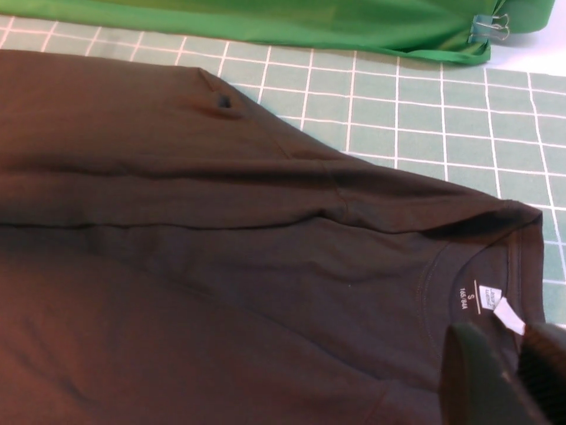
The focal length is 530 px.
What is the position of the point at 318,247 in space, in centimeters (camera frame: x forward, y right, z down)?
(45.7, 3.0, 3.0)

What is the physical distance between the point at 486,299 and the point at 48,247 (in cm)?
36.2

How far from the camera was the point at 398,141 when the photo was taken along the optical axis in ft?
1.753

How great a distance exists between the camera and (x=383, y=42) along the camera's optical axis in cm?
59.7

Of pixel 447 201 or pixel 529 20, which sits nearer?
pixel 447 201

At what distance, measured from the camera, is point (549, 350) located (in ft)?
0.315

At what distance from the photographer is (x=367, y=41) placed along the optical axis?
0.599 metres

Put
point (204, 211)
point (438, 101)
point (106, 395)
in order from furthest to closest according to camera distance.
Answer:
point (438, 101)
point (204, 211)
point (106, 395)

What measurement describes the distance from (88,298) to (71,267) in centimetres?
3.5

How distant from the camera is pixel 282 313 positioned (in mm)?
421

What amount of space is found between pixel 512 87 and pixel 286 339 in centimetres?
38.4

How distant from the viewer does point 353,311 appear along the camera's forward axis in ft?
1.384

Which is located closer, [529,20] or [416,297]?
[416,297]

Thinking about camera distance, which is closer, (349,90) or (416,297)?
(416,297)

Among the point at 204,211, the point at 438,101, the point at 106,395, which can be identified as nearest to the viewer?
the point at 106,395

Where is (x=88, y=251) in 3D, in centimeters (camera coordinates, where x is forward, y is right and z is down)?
(45.5, -16.2, 3.2)

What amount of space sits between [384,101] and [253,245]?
225 mm

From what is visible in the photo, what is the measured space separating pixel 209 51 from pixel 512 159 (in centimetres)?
34.7

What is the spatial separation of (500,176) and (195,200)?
0.291m

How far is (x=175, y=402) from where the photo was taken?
38.3cm

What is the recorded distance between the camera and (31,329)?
1.365ft

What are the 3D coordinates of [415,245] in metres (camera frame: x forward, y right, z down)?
(0.456, 0.114, 0.029)

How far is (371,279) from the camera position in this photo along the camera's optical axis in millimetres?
438
